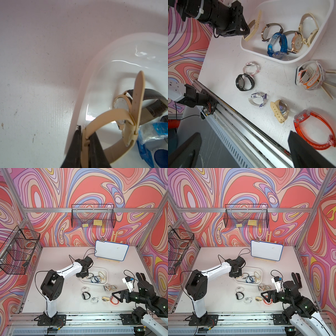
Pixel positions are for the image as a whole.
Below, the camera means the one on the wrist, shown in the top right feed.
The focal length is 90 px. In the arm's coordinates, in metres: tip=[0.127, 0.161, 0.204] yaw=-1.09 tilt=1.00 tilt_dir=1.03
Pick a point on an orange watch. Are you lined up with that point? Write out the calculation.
Orange watch: at (315, 131)
Going straight down, the gripper lands at: (293, 127)
Gap right in the picture: about 0.040 m
Gap up in the picture: about -0.006 m
Picture right, in the arm's axes = (cos(yaw), sin(yaw)) = (cos(-1.09), sin(-1.09)) = (0.462, -0.887)
Picture up, in the arm's axes = (-sin(yaw), cos(yaw)) = (0.887, 0.462)
Move = gap right * picture right + gap up * picture up = 0.040 * (0.462, -0.887) + (-0.006) * (0.887, 0.462) = (0.013, -0.038) m
New position = tip + move = (0.127, 0.161) + (0.013, -0.038) = (0.140, 0.123) m
Length of the move = sqrt(0.013^2 + (-0.038)^2) = 0.040 m
Lined up (within 0.02 m)? 0.040 >= 0.02, so no
